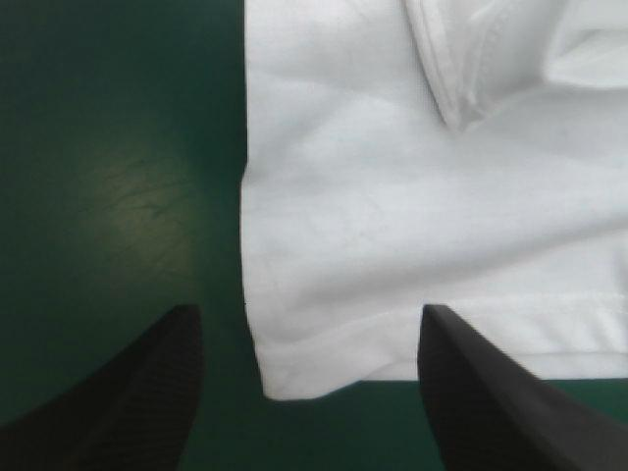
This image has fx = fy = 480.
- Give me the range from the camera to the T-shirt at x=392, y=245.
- 0.159 meters
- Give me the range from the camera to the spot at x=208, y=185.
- 0.156 meters
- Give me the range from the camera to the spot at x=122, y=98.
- 0.148 meters
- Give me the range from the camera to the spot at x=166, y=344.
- 0.094 meters
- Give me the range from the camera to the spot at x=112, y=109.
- 0.149 meters
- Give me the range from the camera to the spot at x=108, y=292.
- 0.166 meters
